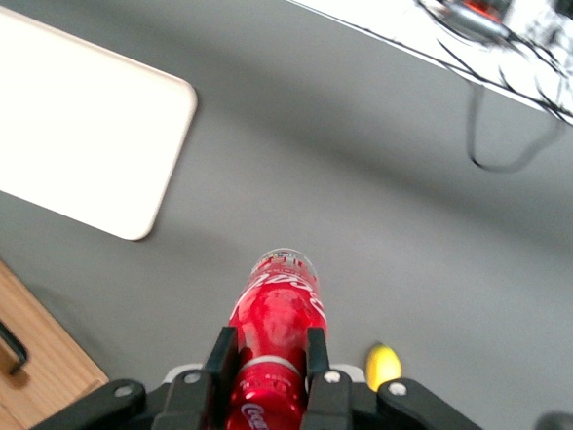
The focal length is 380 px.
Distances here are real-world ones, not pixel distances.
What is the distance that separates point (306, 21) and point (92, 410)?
1.980 feet

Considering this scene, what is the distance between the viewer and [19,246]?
616 mm

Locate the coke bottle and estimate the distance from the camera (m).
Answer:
[275,346], 0.142 m

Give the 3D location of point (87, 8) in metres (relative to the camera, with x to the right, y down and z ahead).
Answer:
(-0.310, -0.322, 0.586)

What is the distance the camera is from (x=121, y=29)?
1.927ft

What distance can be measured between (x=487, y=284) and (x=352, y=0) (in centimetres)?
50.0

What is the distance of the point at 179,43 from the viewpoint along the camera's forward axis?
587mm

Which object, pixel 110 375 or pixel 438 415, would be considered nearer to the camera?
pixel 438 415

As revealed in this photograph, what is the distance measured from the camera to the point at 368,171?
0.596m

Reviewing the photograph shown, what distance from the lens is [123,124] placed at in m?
0.597

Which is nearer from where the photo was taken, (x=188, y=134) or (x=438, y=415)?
(x=438, y=415)

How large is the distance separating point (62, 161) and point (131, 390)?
605 millimetres

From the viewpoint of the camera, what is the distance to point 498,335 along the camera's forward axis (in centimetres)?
61.1

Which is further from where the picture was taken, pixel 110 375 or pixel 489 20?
pixel 110 375

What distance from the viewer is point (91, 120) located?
23.52 inches

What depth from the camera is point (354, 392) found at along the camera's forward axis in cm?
10.3

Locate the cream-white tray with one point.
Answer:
(66, 118)

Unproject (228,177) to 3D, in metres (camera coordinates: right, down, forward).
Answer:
(-0.092, -0.059, 0.601)

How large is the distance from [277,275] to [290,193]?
15.98 inches
